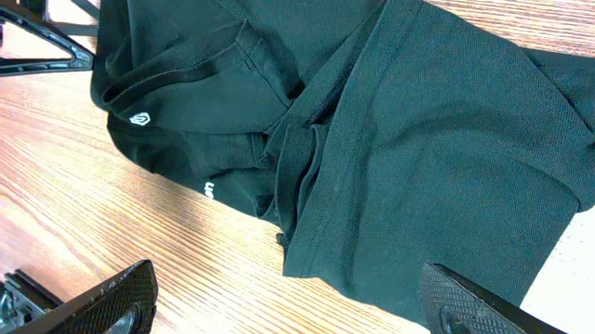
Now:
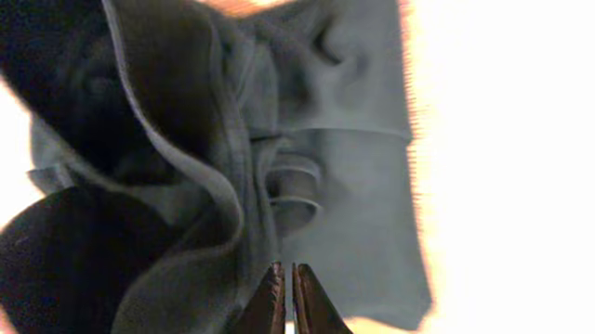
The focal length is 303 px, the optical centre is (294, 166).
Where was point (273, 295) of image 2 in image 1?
on the gripper
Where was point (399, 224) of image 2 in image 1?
[356, 168]
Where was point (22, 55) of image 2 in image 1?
out of view
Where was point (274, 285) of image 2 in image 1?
on the gripper
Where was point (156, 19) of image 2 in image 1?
out of view
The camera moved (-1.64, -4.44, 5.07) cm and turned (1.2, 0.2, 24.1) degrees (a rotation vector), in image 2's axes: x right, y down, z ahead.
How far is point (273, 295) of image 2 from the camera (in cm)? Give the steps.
Match in image 1: it moves with the camera, so can't triangulate
Estimated depth ≈ 7.0 cm
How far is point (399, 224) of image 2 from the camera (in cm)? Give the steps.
Match in image 1: (356, 168)
Lens distortion: small
With the camera's turn undone = (356, 168) rotated by (-1.2, -0.2, -24.1) degrees = (352, 149)
Shift in y = 149 - 224 = -75 px
Pixels from centre = 149 - 166 = -17 px
Depth = (focal length · move down - pixels from centre · move ahead) / shift = (303 · (-4.44) - (-17) · 5.07) / (-75) = (-1345.32 - (-86.19)) / (-75) = -1259.13 / (-75) = 16.8 cm
